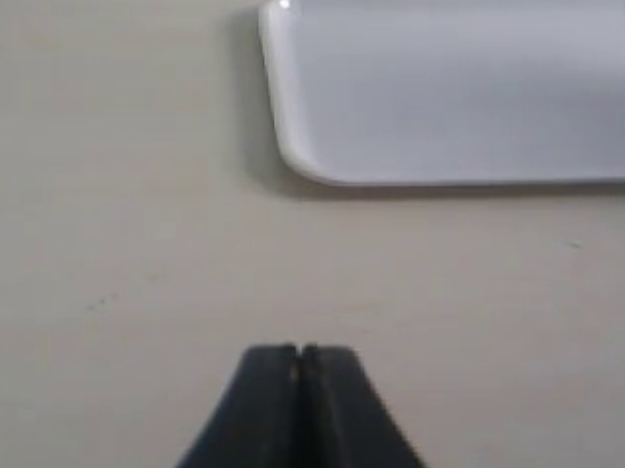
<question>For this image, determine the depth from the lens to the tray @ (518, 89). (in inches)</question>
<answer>20.3 in.</answer>
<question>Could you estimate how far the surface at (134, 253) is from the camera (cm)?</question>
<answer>39.7 cm.</answer>
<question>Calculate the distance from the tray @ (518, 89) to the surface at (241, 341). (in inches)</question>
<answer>9.3 in.</answer>
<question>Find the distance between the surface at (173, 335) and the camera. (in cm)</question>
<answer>36.3 cm.</answer>
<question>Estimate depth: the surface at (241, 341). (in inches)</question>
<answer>14.3 in.</answer>
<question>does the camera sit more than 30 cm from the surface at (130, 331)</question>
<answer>Yes.</answer>
